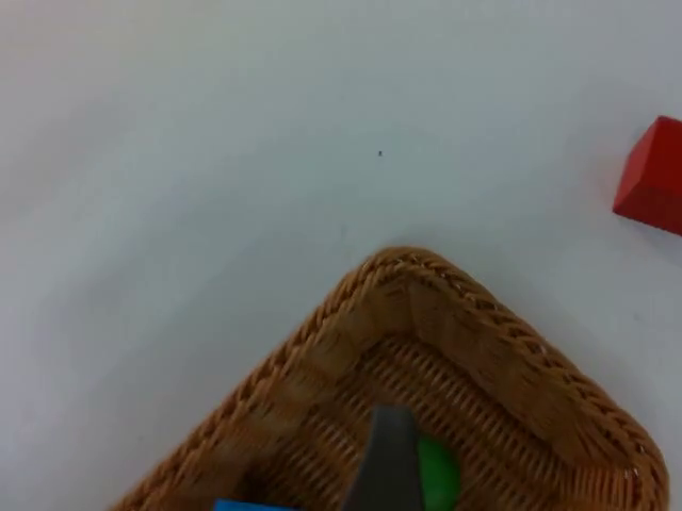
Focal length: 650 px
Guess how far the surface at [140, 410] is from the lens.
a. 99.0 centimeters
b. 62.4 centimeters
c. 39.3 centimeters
c
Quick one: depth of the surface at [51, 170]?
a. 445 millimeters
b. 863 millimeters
a
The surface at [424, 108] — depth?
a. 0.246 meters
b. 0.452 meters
b
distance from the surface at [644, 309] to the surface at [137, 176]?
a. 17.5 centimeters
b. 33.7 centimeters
b
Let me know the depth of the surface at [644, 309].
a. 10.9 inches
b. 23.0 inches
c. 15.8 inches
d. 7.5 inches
c
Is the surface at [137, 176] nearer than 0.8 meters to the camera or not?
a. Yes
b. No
a
